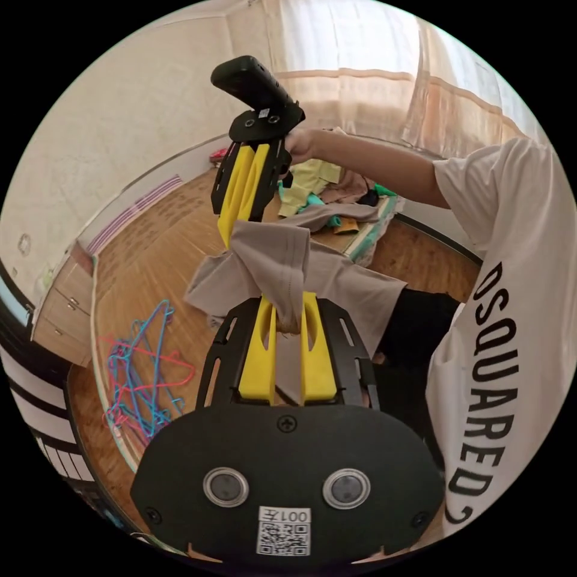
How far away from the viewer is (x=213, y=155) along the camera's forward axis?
138.2 centimetres

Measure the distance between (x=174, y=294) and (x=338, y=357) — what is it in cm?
66.4

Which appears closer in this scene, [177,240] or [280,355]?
[280,355]

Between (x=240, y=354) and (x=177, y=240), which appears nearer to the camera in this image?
(x=240, y=354)

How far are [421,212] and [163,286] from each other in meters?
2.06

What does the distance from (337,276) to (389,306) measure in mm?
175

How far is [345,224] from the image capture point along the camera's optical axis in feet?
2.00

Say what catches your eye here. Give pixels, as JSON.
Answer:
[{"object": "white T-shirt", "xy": [511, 336]}, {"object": "brown long sleeve", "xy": [282, 261]}, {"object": "hangers", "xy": [138, 367]}]

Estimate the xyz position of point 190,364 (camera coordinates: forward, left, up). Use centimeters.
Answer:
(39.9, 28.8, -20.6)

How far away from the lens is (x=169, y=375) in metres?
0.38

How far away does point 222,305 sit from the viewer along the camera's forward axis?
469mm

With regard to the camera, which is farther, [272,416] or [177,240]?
[177,240]

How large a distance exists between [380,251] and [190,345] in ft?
4.60

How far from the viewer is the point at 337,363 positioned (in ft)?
0.24

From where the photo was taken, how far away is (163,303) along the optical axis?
52.6 centimetres

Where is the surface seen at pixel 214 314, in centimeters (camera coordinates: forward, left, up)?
(45.2, 22.2, -6.6)

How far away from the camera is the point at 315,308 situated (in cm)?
10.3

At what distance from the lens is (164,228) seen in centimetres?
87.5
